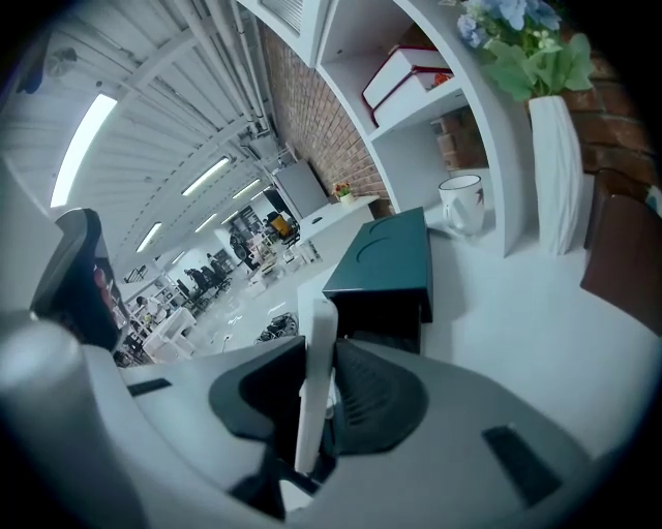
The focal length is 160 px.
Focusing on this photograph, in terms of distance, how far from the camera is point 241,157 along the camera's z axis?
3017 millimetres

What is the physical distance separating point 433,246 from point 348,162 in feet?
3.788

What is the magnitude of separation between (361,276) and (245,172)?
4.200 meters

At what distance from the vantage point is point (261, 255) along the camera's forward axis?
3486 millimetres

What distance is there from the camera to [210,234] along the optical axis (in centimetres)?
359.3

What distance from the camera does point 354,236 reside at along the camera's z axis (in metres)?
1.064

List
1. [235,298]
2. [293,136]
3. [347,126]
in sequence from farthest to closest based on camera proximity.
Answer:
[235,298]
[293,136]
[347,126]

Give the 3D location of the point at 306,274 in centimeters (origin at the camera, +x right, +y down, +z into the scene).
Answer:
(-23.3, 17.4, 244.0)

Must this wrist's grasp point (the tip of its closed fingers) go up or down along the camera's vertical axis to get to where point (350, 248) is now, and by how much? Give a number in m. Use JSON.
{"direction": "up", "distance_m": 0.083}

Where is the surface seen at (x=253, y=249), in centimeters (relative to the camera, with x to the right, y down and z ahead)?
(-157.5, -32.2, 348.3)

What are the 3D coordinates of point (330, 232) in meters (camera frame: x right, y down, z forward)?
(0.060, -0.203, 1.030)

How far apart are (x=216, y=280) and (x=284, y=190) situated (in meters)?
3.237

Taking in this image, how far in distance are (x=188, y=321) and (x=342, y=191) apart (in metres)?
2.854

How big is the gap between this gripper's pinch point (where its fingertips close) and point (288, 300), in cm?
205.4

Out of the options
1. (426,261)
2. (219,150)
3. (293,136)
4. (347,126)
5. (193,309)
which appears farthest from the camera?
(193,309)

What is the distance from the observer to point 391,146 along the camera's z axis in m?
0.316

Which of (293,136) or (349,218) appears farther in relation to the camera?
(293,136)

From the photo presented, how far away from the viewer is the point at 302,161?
2040 millimetres

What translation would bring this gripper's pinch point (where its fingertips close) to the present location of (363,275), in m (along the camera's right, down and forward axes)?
(0.067, -0.036, 0.114)

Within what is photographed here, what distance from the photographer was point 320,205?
7.484ft

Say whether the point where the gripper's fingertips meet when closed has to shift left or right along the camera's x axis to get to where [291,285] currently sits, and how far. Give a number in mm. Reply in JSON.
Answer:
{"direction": "left", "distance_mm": 462}

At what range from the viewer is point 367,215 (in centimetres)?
101.8

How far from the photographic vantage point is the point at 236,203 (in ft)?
11.423

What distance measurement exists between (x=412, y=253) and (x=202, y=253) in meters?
4.861

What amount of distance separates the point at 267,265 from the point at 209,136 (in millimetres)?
2649

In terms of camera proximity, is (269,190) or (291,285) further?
(269,190)

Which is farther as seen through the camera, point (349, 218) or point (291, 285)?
point (291, 285)
